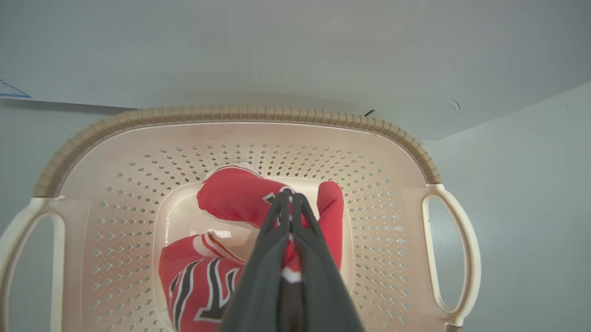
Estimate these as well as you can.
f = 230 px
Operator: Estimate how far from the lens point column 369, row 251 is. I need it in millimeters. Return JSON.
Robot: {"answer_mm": 223}
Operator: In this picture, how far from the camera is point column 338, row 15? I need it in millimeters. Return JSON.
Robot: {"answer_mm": 124}
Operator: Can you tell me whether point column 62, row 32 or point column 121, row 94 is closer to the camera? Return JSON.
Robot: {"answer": "point column 62, row 32"}
